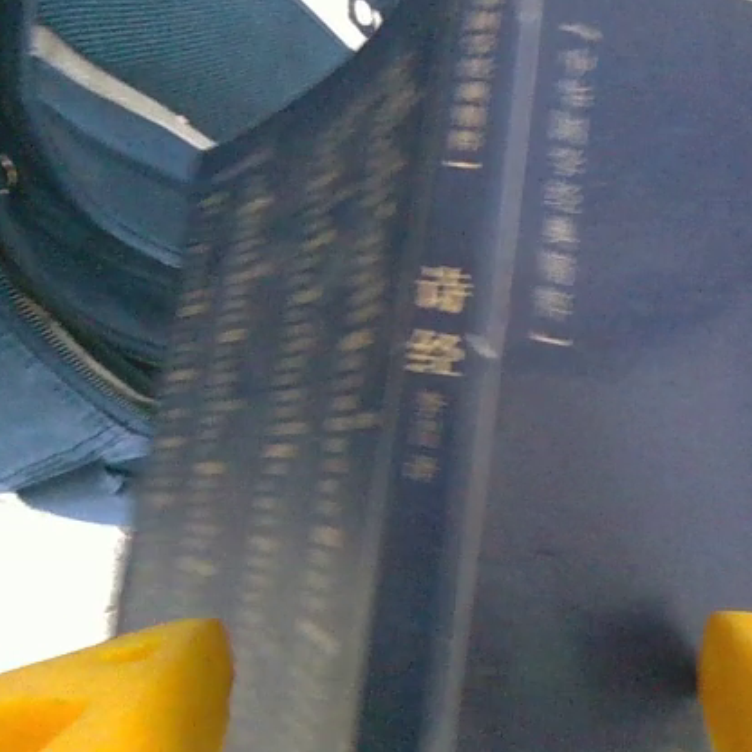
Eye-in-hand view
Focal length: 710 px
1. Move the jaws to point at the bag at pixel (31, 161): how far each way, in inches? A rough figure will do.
5 inches left, 2 inches up.
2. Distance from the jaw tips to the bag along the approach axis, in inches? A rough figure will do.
About 6 inches.
